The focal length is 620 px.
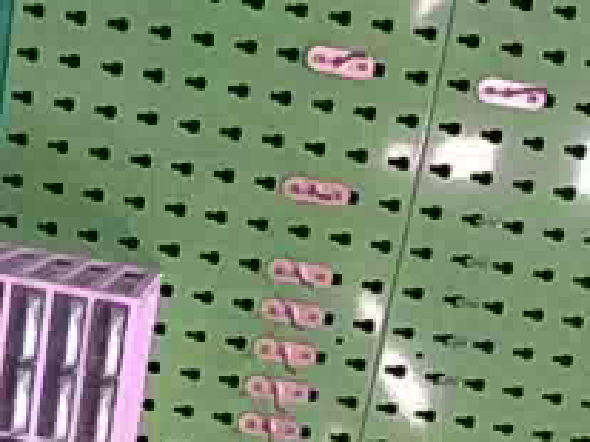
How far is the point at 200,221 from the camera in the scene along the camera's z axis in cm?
73.0

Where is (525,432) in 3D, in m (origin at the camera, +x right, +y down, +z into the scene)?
(0.286, 0.264, 0.785)

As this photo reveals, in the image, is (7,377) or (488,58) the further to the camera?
(488,58)

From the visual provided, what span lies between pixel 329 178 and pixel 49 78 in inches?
13.67

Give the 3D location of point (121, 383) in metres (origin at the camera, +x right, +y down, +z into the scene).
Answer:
(-0.173, 0.161, 0.590)

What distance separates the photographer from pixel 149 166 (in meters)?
0.748

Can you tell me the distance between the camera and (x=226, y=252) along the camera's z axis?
2.413ft

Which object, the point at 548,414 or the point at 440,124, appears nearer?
the point at 440,124

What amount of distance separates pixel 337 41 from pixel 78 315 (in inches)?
16.41

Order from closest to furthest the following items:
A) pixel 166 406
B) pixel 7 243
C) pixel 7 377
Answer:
pixel 7 377 < pixel 7 243 < pixel 166 406

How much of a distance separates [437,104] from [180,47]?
303 mm

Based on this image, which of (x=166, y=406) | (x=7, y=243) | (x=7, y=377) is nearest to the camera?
(x=7, y=377)

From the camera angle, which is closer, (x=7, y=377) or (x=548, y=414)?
(x=7, y=377)

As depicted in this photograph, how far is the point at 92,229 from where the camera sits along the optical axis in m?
0.728

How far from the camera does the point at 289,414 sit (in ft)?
2.506

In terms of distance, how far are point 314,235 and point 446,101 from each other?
0.708ft

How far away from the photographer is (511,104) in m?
0.738

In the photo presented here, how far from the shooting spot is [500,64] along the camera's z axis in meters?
0.733

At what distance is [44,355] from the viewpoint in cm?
57.4

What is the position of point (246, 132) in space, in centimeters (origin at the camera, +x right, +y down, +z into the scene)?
(-5.9, -10.3, 72.1)

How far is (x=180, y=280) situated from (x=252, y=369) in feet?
0.462

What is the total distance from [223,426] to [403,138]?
414 millimetres

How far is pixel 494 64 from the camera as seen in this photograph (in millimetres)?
733
